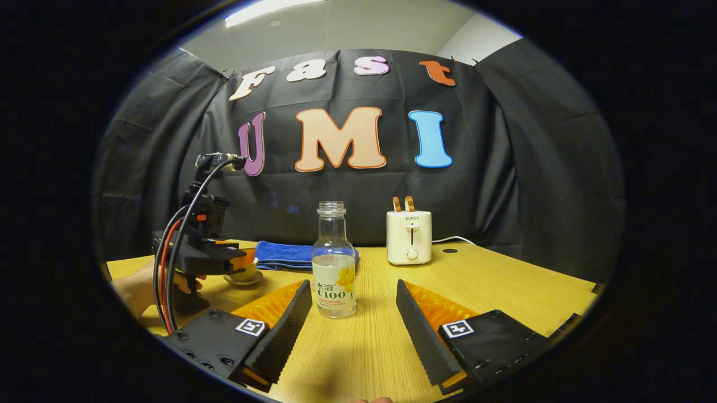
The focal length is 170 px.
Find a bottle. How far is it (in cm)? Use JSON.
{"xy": [332, 249], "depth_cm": 21.4}
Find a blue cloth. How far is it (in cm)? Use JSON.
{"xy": [280, 256], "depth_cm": 41.5}
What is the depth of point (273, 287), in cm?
29.9
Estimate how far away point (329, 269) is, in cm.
20.7
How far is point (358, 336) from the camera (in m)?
0.169
